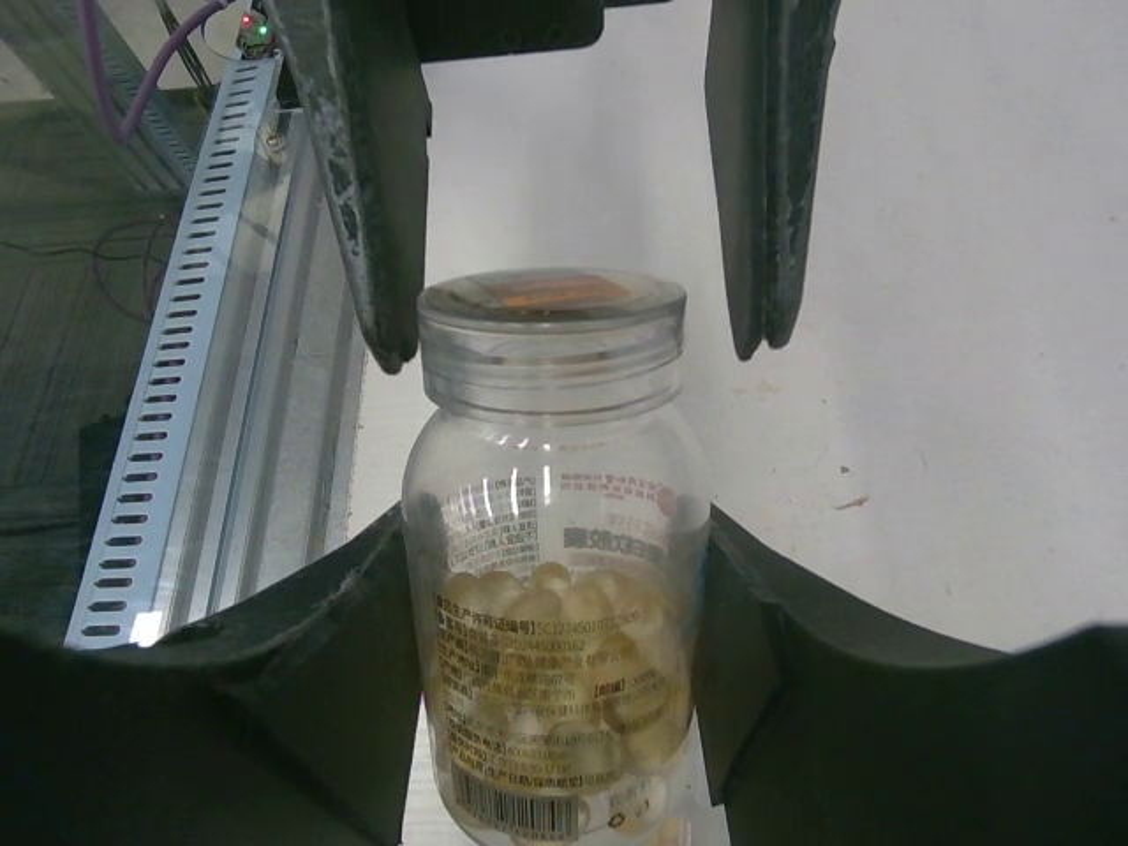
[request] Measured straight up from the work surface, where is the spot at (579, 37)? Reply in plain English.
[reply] Relative to the work surface, the height of the spot at (579, 37) is 20.7 cm.
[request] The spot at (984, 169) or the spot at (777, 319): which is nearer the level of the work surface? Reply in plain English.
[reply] Of the spot at (984, 169) and the spot at (777, 319), the spot at (984, 169) is lower.
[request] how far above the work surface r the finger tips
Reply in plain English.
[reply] The tool tip's height over the work surface is 16.1 cm.
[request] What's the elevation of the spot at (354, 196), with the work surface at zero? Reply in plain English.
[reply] Relative to the work surface, the height of the spot at (354, 196) is 23.3 cm.
